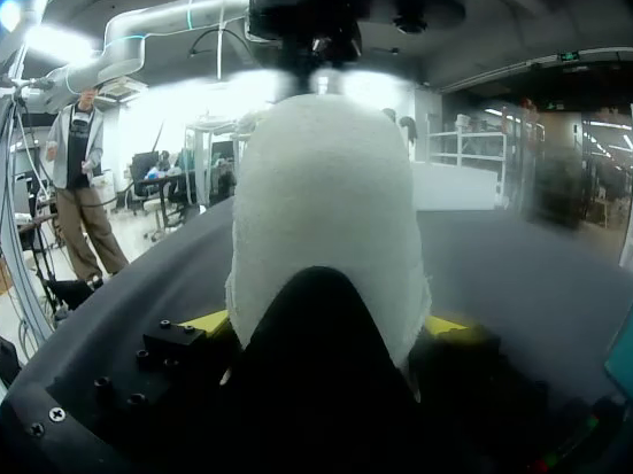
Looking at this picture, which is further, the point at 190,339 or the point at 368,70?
the point at 368,70

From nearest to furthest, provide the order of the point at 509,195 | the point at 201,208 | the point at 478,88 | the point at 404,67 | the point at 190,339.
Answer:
the point at 190,339
the point at 201,208
the point at 509,195
the point at 478,88
the point at 404,67

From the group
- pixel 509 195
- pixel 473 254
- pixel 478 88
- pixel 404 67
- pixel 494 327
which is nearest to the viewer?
pixel 494 327

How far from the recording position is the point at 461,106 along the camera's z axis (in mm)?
4027

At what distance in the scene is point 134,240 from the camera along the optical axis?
2.44 metres

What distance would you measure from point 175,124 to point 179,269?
4985mm

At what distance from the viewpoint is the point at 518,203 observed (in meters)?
2.52

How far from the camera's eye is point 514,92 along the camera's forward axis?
2617 mm

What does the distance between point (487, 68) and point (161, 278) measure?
16.090 ft

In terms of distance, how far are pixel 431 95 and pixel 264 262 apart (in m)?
5.90

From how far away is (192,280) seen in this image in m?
0.20

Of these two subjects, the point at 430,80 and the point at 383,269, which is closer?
the point at 383,269

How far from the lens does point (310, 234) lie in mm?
69

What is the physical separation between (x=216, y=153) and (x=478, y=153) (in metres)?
4.44

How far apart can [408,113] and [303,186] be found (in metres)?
5.49

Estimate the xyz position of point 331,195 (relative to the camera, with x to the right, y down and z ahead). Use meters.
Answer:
(0.004, -0.012, 0.068)

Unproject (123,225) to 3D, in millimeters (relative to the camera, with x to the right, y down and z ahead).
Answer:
(-3128, -139, 3012)

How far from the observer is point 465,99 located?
153.12 inches

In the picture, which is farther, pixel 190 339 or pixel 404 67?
pixel 404 67

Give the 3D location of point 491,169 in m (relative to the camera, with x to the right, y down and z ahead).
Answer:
(2.668, -1.009, 2.905)

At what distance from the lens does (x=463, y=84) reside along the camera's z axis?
3.51m

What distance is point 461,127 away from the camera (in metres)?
3.40

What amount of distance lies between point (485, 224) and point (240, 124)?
71.70 inches
